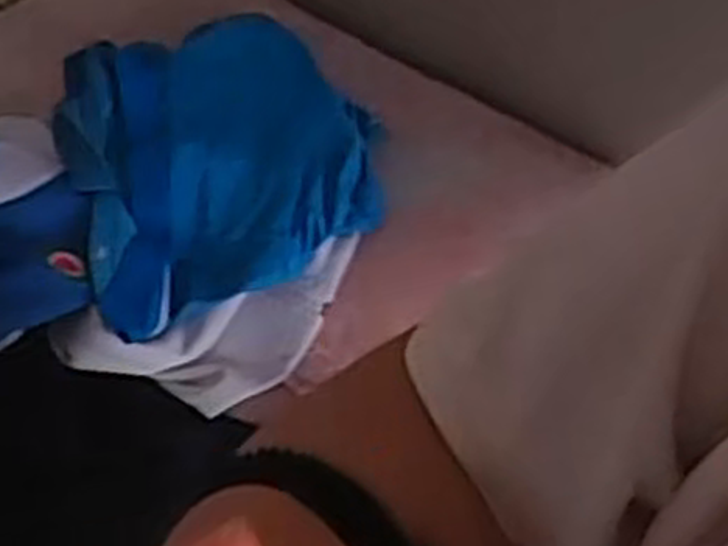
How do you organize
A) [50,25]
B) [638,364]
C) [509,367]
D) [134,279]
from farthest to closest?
[50,25] > [134,279] > [509,367] > [638,364]

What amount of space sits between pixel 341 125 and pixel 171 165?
167mm

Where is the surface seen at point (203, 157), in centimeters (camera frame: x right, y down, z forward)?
(-14.7, -10.5, 111.5)

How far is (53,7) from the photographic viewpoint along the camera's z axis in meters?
1.282

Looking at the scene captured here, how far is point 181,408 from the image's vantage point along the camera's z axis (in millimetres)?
1053

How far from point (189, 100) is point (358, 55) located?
0.935ft

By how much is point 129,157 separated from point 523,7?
19.04 inches

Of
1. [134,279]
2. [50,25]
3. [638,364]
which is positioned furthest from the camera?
[50,25]

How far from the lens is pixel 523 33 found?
4.431 feet

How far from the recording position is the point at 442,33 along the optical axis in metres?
1.348

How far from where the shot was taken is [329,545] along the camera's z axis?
279 millimetres

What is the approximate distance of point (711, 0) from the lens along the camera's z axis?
1.339m

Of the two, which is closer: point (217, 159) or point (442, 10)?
point (217, 159)

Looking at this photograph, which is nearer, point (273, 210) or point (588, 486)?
point (588, 486)

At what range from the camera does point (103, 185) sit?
43.15 inches

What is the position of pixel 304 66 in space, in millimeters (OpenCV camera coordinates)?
(-57, -197, 1163)

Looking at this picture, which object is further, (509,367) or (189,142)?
(189,142)

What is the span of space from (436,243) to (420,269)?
0.095ft

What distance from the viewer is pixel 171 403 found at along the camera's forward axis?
1053 mm

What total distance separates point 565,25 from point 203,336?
55.3 centimetres

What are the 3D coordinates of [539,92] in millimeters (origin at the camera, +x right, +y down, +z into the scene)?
(197, -204, 1389)

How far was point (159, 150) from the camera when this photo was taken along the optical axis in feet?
3.646

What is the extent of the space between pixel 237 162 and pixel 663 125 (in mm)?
531
